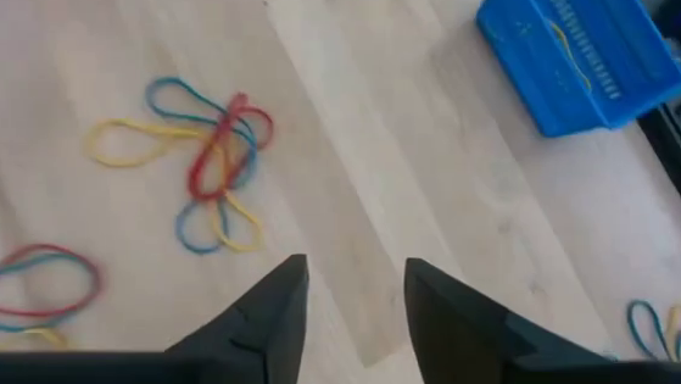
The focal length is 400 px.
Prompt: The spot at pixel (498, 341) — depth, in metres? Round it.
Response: About 0.06 metres.

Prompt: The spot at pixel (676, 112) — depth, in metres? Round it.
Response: The camera is 0.38 metres from the spot at pixel (676, 112).

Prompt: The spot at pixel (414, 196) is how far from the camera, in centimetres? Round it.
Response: The spot at pixel (414, 196) sits about 28 centimetres away.

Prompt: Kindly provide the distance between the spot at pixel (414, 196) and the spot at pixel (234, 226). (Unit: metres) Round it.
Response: 0.13 metres

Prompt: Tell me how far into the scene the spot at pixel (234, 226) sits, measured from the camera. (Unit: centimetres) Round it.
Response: Somewhere near 24 centimetres.

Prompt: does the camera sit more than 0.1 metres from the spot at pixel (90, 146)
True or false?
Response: true

